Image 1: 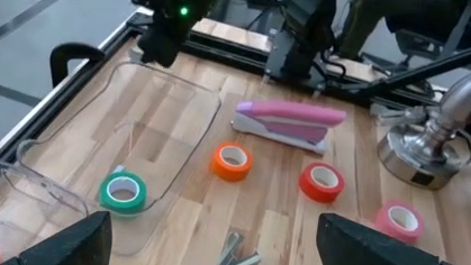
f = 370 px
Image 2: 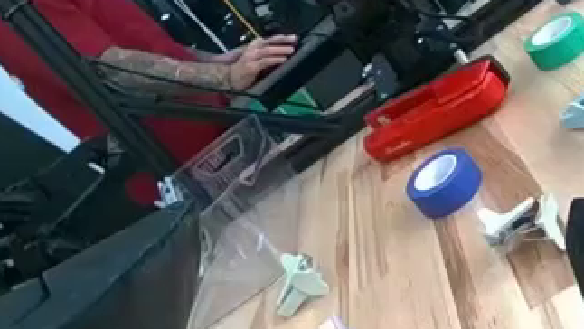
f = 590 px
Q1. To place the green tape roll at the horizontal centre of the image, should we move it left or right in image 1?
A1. right

